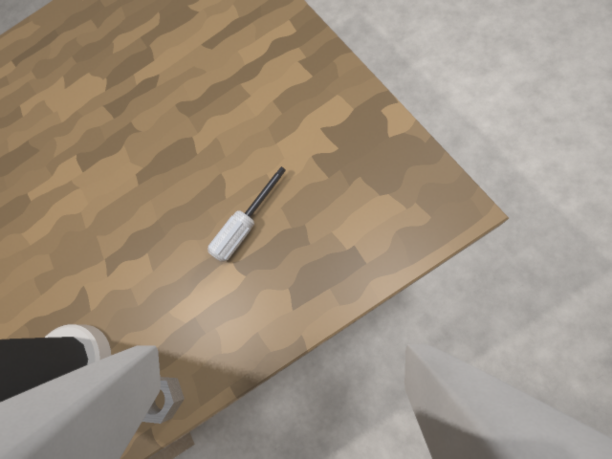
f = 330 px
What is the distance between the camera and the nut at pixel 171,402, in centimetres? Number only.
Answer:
33.1
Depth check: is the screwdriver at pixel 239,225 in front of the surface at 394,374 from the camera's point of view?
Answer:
Yes.
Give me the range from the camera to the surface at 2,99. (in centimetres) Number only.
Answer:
53.5
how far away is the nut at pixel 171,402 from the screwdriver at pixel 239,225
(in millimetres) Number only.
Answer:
189
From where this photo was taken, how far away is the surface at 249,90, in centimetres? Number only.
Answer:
44.8
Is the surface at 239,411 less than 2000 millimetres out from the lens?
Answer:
Yes.
